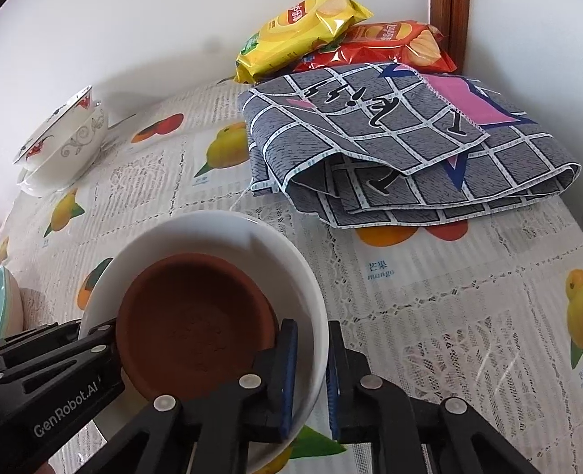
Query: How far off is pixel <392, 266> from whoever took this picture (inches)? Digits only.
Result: 6.3
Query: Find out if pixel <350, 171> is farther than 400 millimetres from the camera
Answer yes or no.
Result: no
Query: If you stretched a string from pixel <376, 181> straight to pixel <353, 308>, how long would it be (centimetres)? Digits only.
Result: 8.3
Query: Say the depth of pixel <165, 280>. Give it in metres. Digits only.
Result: 0.116
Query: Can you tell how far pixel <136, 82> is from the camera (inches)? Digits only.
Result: 15.0
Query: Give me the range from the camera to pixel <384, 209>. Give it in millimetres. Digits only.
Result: 160
